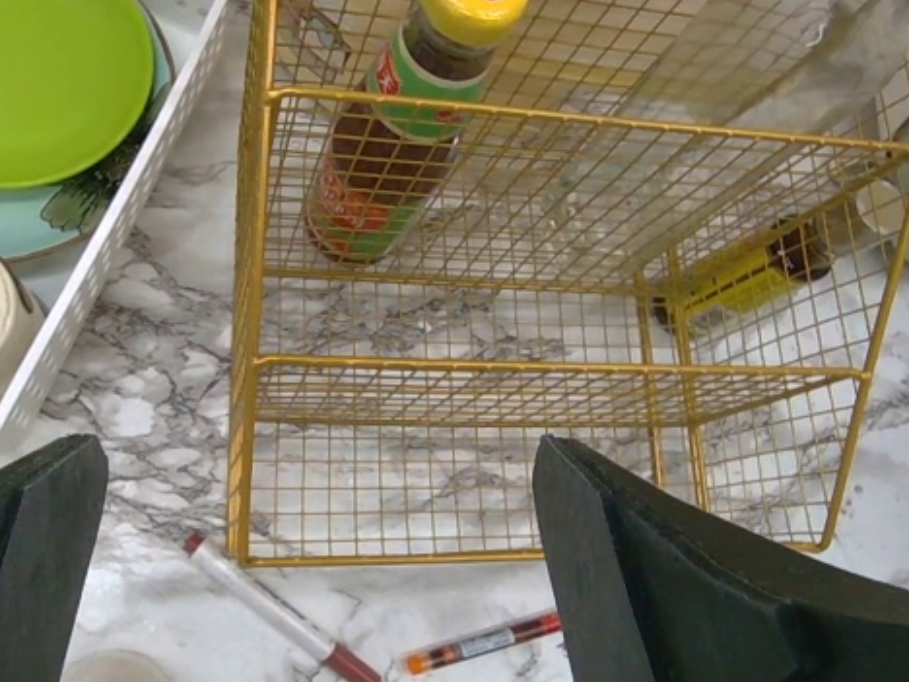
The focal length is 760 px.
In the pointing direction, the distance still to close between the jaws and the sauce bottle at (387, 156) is 17.3 centimetres.
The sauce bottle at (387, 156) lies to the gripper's right.
